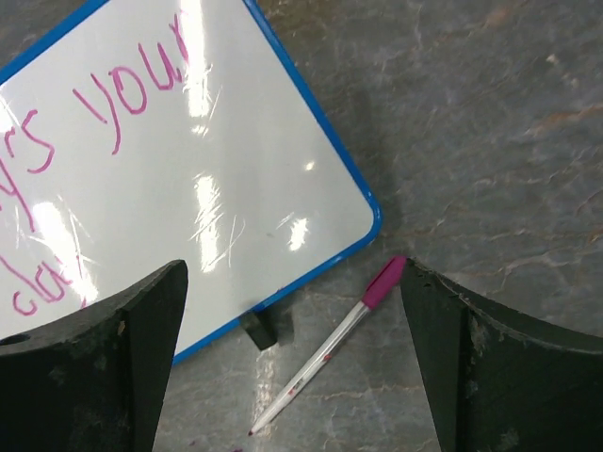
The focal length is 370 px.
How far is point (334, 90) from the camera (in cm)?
31.5
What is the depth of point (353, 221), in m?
0.25
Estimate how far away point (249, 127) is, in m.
0.22
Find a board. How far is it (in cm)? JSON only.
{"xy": [164, 129], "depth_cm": 21.9}
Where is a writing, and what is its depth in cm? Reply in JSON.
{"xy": [122, 88], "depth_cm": 20.9}
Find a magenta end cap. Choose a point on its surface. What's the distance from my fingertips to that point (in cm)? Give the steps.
Where the fingertips would meet: at (294, 271), depth ≈ 14.9 cm
Magenta end cap: at (390, 275), depth ≈ 26.2 cm
Forward = object depth − fingertip depth = 26.2 − 14.9 = 11.3 cm
Right of the fingertips ≈ 6.7 cm
Down from the fingertips ≈ 1.7 cm
Straight-line distance = √(forward² + right² + down²) = √(11.3² + 6.7² + 1.7²) = 13.2 cm
